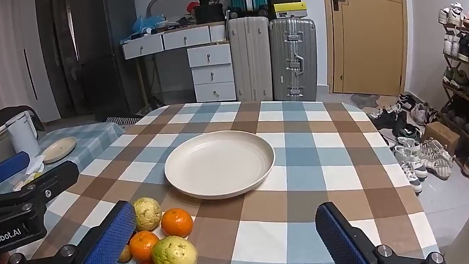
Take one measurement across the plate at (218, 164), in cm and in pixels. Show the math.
Physical size ≈ 19.5 cm
Edge pixels: (165, 164), (272, 164)
Apparent size = 272 − 165 = 107 px
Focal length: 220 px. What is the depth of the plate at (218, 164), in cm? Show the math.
Depth = focal length × physical size / apparent size = 220 × 19.5 / 107 = 40.1 cm
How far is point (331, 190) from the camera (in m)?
0.314
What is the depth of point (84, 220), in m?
0.309
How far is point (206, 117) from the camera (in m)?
0.625
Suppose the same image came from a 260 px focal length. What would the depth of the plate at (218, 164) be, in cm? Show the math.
Depth = focal length × physical size / apparent size = 260 × 19.5 / 107 = 47.4 cm
